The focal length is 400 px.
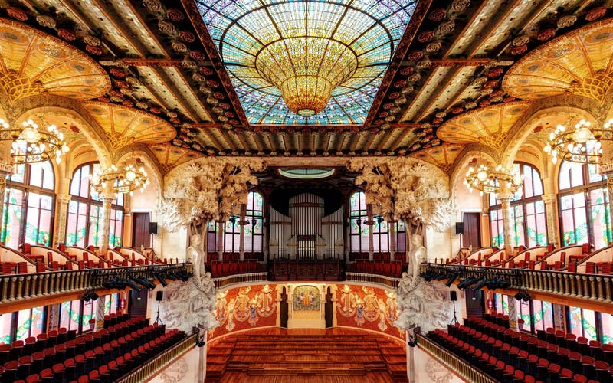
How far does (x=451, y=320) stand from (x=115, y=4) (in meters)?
16.8

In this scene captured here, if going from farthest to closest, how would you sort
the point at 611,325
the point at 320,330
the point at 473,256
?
1. the point at 320,330
2. the point at 473,256
3. the point at 611,325

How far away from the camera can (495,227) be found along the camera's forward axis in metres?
19.8

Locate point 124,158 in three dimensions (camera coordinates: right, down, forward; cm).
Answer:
(-685, -126, 1501)

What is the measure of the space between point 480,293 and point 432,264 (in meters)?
4.65

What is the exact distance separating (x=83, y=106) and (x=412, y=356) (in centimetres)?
1599

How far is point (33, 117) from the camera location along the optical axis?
11969 mm

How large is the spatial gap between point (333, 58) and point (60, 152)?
6.53m

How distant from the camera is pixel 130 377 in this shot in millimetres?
11062

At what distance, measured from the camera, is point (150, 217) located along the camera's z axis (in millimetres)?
19031

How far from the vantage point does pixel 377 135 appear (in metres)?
16.7

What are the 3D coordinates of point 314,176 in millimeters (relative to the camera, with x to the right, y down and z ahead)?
(498, -925, 24656)

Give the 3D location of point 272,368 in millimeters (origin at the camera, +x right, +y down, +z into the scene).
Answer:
(-1536, 7958, 17953)

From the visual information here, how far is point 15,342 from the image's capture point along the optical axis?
9.86 metres

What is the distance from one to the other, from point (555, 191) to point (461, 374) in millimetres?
9227

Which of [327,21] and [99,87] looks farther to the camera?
[99,87]

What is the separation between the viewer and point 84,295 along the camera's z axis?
36.0 ft

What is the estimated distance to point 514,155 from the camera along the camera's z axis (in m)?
14.0

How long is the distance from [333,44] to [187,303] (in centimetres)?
1334

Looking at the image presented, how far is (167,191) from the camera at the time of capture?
1886 centimetres

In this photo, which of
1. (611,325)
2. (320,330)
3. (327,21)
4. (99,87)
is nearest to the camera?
(327,21)

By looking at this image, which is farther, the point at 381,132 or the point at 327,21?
the point at 381,132

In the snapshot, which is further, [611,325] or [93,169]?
[93,169]
